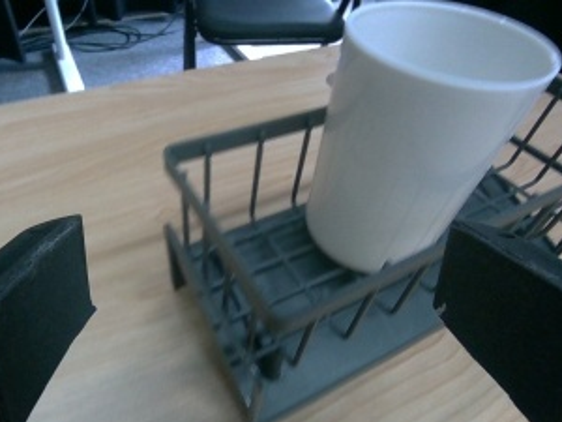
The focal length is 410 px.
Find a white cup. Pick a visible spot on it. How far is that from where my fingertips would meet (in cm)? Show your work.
Where the fingertips would meet: at (259, 252), depth ≈ 11.4 cm
White cup: at (428, 137), depth ≈ 13.9 cm
Ahead = object depth - fingertip depth = 13.9 - 11.4 = 2.5 cm
Right of the fingertips ≈ 6.0 cm
Down from the fingertips ≈ -3.7 cm
Distance = √(ahead² + right² + down²) = √(2.5² + 6.0² + (-3.7)²) = 7.5 cm
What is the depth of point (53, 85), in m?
1.585
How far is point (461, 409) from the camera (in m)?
0.202
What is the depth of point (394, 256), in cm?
18.5
